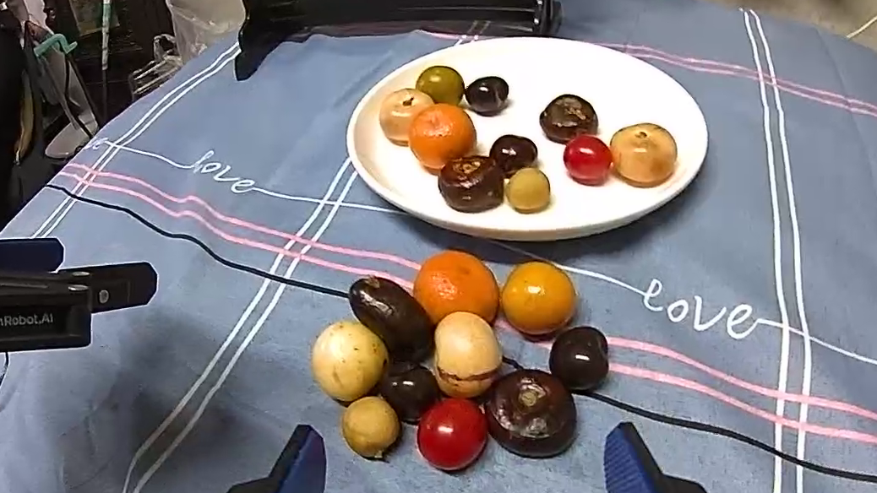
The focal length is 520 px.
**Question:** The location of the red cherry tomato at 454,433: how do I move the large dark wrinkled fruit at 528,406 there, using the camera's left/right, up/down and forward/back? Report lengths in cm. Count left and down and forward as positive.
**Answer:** 3.3, 1.0, -0.9

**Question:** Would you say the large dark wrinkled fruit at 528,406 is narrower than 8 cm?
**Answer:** Yes

